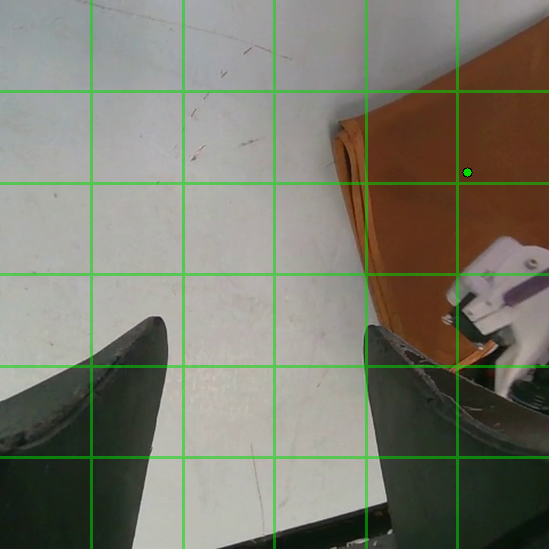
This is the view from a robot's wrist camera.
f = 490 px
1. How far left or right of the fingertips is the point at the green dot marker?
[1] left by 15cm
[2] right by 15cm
[2] right by 15cm
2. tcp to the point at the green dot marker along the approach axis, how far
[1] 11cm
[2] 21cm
[2] 21cm
